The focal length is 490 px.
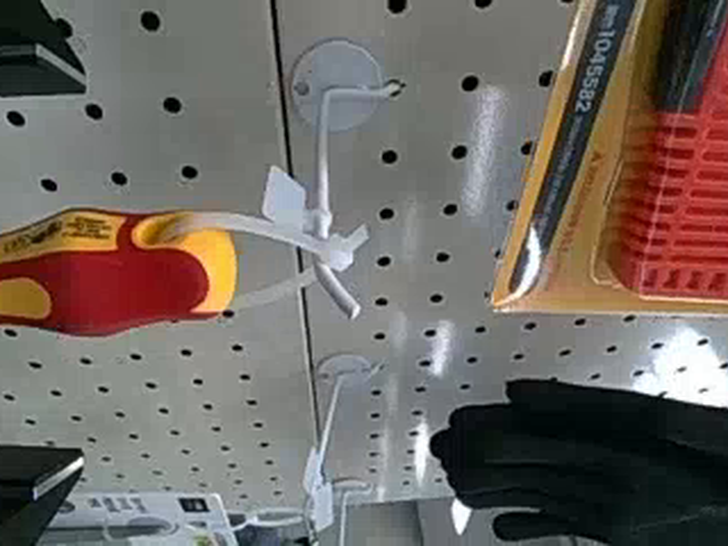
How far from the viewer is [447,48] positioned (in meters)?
0.178

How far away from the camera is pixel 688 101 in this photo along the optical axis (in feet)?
0.363

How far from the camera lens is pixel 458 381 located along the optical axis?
330 millimetres

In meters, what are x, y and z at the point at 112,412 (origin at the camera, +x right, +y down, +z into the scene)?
(-0.166, 0.092, 0.310)

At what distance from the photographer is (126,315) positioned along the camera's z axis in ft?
0.364

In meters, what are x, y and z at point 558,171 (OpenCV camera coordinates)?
(0.047, -0.025, 0.124)

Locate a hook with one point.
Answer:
(326, 160)

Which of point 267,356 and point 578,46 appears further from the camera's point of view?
point 267,356

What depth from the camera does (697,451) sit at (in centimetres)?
23.3

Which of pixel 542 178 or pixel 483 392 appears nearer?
pixel 542 178

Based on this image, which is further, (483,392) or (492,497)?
(483,392)

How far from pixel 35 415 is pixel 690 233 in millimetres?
357

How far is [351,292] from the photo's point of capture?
261 mm

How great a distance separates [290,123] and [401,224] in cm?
7.1

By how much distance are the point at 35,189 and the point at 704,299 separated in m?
0.238

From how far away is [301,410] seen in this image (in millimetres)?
336

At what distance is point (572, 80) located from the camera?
11.2 cm

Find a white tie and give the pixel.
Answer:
[235,224]

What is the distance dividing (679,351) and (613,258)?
24.3cm
